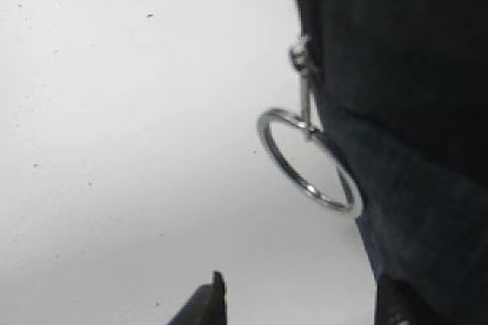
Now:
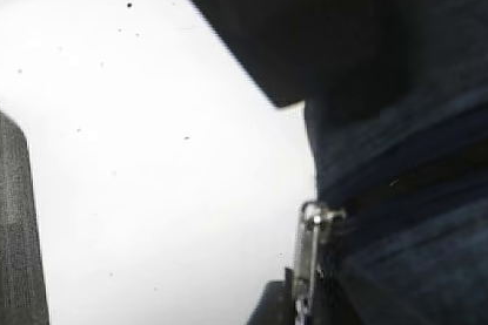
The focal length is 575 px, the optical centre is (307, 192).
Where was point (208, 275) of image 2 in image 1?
[160, 168]
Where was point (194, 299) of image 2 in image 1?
[139, 197]
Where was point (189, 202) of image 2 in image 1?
[145, 85]
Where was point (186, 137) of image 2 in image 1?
[149, 14]
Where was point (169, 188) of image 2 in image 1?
[122, 68]
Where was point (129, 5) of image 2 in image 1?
out of view
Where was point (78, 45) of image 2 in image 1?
out of view
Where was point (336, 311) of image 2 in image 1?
on the gripper
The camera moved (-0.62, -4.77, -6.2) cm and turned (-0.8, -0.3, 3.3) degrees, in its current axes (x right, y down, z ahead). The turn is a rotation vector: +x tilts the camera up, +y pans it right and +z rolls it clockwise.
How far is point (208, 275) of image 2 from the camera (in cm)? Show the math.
Match in image 1: (160, 168)
Lens distortion: small
Without the rotation = (160, 168) rotated by (0.8, 0.3, -3.3) degrees = (162, 168)
Parallax in y = 168 - 275 = -107 px
Pixels from centre = 168 - 192 = -24 px
Depth = (focal length · move down - pixels from centre · move ahead) / parallax = (575 · (-4.77) - (-24) · (-6.2)) / (-107) = (-2742.75 - 148.8) / (-107) = -2891.55 / (-107) = 27.0 cm
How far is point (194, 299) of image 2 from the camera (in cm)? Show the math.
Match in image 1: (139, 197)
Lens distortion: small
Without the rotation = (139, 197) rotated by (0.8, 0.3, -3.3) degrees = (143, 199)
Parallax in y = 199 - 299 = -100 px
Pixels from centre = 199 - 192 = 7 px
Depth = (focal length · move down - pixels from centre · move ahead) / parallax = (575 · (-4.77) - 7 · (-6.2)) / (-100) = (-2742.75 - (-43.4)) / (-100) = -2699.35 / (-100) = 27.0 cm
